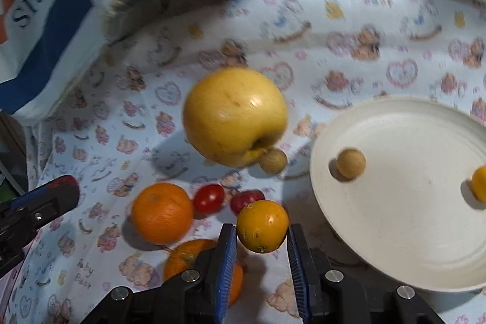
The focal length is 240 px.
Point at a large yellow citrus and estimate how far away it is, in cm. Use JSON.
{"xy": [235, 117], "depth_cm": 16.9}
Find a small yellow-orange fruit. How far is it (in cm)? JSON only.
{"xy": [262, 226], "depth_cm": 11.3}
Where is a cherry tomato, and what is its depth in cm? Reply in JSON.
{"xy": [208, 197], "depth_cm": 18.4}
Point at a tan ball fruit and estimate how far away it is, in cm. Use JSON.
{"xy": [351, 162], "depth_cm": 17.0}
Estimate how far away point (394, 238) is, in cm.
13.4
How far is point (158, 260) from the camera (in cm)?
16.7
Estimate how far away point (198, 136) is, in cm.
18.1
